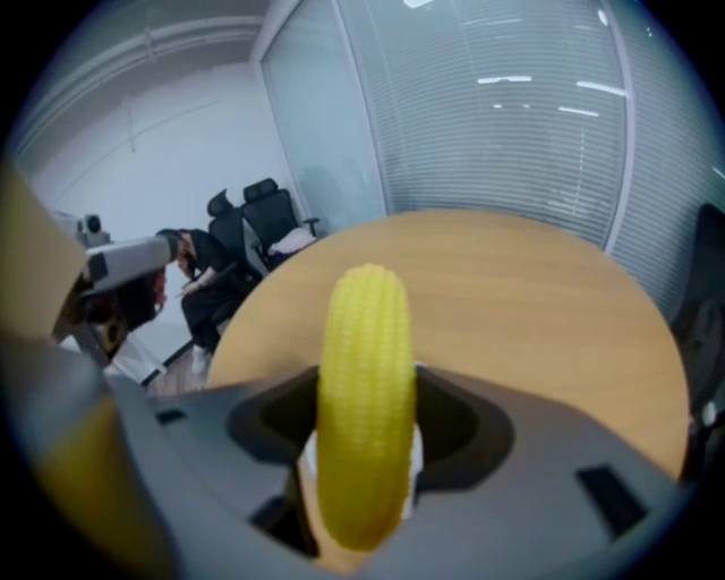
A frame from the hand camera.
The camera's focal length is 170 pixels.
Input: Depth reading at the surface at (469,356)?
A: 0.177 meters
B: 0.086 meters
Output: A
Input: From where this photo was taken, how far away is the surface at (504,330)?
A: 0.188 meters
B: 0.310 meters
C: 0.113 meters
D: 0.068 meters
Output: A
Input: The corn cob at pixel (366,374) nearer to the lens than the surface at (358,261)?
A: No
B: Yes
Output: B
